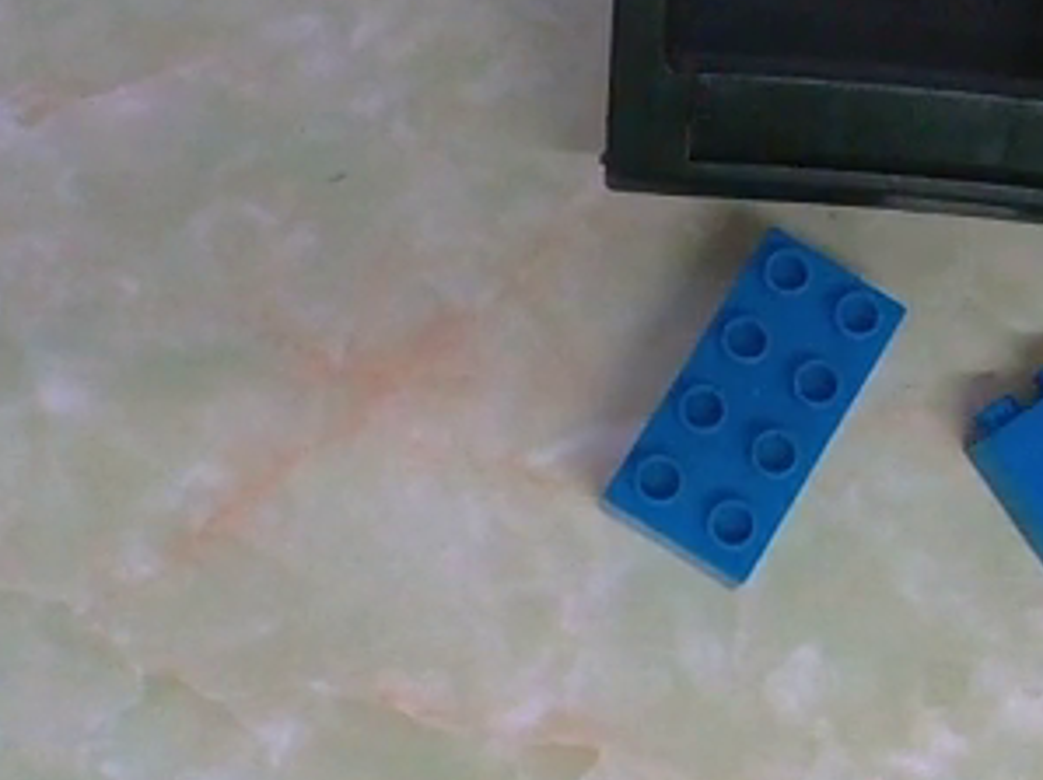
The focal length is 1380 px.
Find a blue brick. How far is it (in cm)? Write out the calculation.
Position in the image: (733, 442)
Endpoints: (669, 546), (841, 270)
Size in the image = sqrt((841 - 669)^2 + (546 - 270)^2) = 325 px
Physical size: about 6.4 cm
Distance from the camera = focal length * physical size / size in the image = 1380 * 6.4 / 325 = 27.2 cm
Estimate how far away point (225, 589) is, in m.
0.270
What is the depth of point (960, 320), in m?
0.293
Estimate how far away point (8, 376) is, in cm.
27.4
